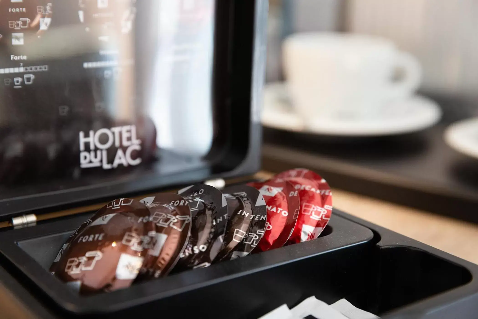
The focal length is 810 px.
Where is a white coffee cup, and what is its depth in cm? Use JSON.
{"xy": [347, 75], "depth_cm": 62.6}
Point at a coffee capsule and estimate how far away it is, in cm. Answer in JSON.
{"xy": [108, 249], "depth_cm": 40.2}
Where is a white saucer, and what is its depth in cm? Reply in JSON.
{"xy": [351, 127], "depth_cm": 61.0}
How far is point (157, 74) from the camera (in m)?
0.493
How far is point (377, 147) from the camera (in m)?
0.633
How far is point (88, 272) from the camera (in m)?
0.401
